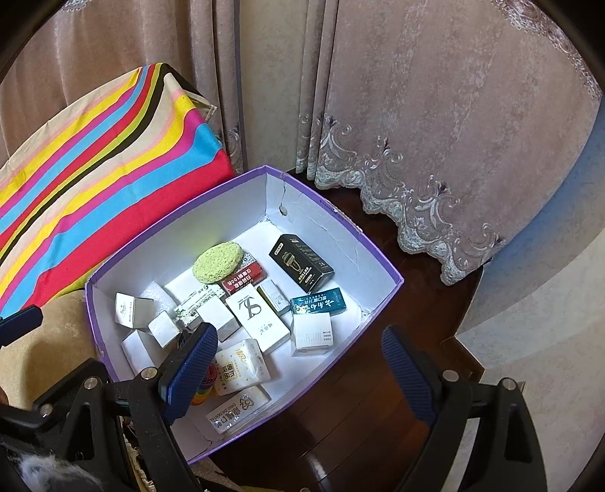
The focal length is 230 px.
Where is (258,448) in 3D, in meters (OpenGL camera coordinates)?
(-0.131, -0.617, -0.580)

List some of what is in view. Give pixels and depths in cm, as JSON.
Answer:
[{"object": "white lettered carton", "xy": [257, 318], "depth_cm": 28.0}, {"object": "black carton", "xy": [302, 263], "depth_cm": 32.6}, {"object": "round green sponge", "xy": [217, 265], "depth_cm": 30.5}, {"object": "teal pack", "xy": [317, 302], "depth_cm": 30.5}, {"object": "red pack", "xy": [244, 280], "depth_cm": 31.2}]

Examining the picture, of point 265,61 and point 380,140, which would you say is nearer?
point 265,61

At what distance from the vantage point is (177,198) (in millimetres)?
285

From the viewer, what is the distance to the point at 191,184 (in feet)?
0.987

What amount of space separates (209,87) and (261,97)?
0.244 meters

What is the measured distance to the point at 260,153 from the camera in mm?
919

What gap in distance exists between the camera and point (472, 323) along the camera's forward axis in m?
0.659

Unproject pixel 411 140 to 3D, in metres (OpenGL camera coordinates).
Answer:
(0.391, 0.415, -0.653)

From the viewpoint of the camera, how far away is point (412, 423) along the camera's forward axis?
2.030ft

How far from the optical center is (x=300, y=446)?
0.593 meters

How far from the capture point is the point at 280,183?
318 mm

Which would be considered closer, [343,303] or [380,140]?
[343,303]

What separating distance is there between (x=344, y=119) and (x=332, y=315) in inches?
30.79

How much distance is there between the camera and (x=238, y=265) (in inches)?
12.49

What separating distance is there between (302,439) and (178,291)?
64.3cm

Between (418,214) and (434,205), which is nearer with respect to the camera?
(434,205)

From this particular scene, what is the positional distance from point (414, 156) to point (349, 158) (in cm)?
31.4
